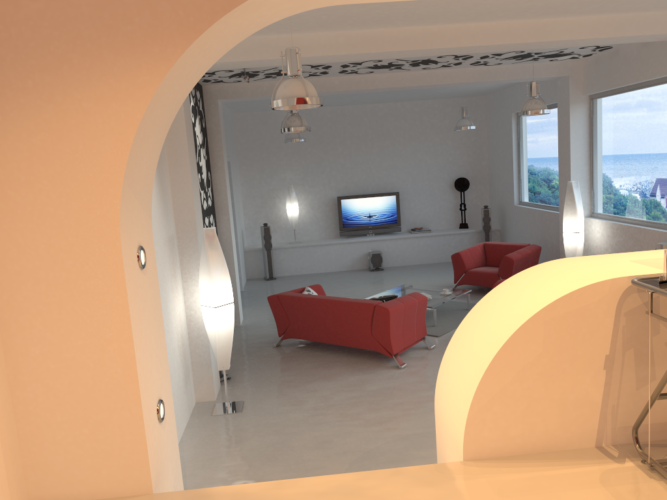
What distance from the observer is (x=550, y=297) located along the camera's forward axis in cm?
243

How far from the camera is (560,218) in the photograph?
9.11 m

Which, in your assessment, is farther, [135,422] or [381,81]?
[381,81]

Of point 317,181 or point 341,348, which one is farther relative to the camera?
point 317,181

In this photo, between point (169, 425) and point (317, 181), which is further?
point (317, 181)

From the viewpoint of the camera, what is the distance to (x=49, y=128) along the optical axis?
7.05 ft

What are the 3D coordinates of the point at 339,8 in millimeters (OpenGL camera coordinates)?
(49, 1921, -4599)

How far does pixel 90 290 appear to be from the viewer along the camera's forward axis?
224 cm

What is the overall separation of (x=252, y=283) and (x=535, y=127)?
20.3ft

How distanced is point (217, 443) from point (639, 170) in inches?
243

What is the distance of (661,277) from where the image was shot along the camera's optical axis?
7.35 ft

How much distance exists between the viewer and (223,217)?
8392 millimetres

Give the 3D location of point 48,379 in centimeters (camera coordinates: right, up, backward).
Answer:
(-113, -51, -228)

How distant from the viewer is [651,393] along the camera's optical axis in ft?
8.10

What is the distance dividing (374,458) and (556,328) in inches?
100

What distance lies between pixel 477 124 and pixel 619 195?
17.2 ft

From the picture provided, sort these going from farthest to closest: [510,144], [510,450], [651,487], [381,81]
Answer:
[510,144] → [381,81] → [510,450] → [651,487]

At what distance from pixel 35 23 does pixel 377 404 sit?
4353 millimetres

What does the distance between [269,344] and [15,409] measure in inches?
212

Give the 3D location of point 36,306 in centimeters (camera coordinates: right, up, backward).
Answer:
(-115, -22, -224)

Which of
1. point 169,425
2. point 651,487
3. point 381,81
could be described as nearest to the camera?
point 651,487

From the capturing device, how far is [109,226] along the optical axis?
222 centimetres

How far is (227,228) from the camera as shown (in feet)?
27.6
